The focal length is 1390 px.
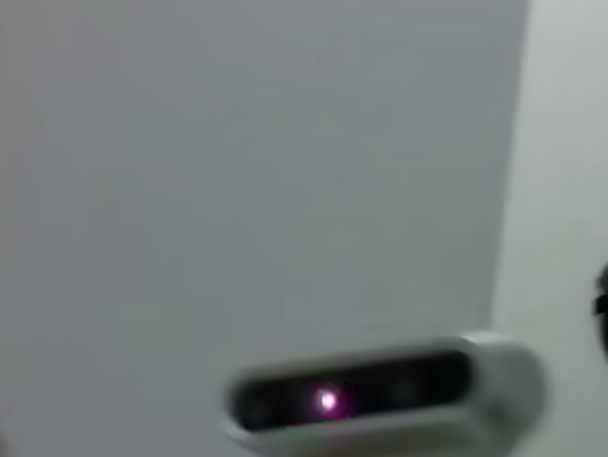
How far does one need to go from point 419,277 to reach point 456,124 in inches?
3.61

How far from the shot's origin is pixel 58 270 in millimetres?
817

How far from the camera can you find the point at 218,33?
2.731ft

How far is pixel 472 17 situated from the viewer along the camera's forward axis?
0.822 m

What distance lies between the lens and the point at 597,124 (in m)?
2.960

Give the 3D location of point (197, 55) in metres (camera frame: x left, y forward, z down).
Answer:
(0.063, 0.831, -0.102)

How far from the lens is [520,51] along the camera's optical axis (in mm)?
817

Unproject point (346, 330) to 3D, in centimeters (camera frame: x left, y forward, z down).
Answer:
(-2.4, 79.9, 5.9)

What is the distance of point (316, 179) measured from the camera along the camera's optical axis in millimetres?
814

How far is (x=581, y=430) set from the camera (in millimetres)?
2779

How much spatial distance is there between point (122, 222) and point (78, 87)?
8.6 centimetres

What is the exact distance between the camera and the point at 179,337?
80.5cm

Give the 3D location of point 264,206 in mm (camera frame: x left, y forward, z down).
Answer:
(23, 814, -13)

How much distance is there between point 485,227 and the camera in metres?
0.802

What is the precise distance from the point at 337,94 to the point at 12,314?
23.0cm

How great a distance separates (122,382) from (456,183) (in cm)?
22.5
